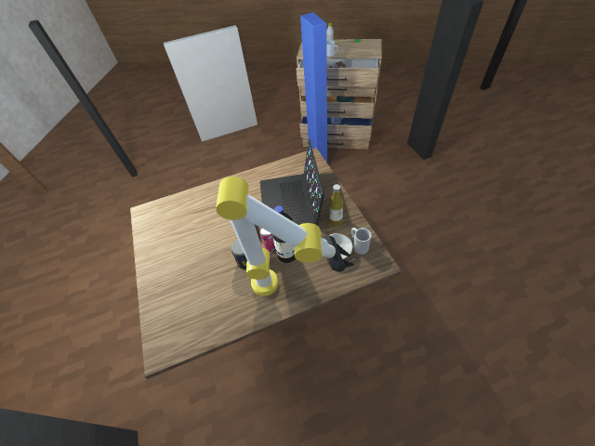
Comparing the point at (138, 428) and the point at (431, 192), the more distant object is the point at (431, 192).
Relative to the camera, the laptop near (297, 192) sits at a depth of 1.59 meters.
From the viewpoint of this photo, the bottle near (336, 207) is 1.35 meters away.
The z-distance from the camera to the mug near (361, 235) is 1.36 meters.
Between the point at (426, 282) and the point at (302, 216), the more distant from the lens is the point at (426, 282).
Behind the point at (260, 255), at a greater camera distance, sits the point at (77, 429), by 0.21 meters.
